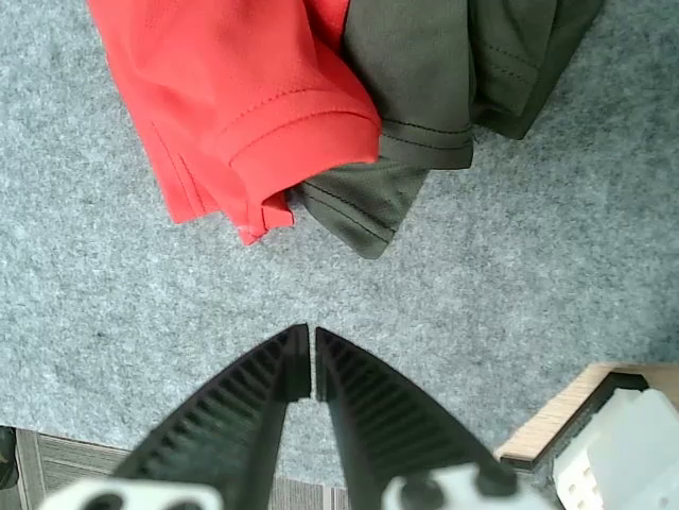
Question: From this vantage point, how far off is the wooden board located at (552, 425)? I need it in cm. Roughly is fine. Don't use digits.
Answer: twenty-three centimetres

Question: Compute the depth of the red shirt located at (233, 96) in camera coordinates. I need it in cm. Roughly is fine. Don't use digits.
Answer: fifteen centimetres

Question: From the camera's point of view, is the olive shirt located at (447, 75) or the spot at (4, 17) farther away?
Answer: the spot at (4, 17)

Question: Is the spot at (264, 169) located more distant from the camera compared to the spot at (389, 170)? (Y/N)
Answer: N

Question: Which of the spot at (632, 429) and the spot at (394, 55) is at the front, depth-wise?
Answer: the spot at (394, 55)

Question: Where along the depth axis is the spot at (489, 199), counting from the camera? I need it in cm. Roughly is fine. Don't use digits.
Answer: twenty-one centimetres

